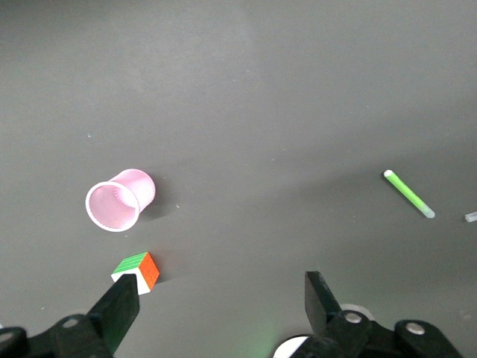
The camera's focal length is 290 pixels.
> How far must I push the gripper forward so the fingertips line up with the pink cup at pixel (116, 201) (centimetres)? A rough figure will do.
37 centimetres.
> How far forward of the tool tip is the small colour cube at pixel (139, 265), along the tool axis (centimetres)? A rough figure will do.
38 centimetres.
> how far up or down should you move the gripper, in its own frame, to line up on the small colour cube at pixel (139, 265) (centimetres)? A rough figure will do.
13 centimetres down.
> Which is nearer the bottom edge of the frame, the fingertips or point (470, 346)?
Point (470, 346).
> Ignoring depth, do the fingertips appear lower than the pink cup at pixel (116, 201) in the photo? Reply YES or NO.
YES.
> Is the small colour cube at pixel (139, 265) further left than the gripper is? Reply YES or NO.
YES.
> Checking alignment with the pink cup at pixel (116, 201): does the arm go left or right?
Left.
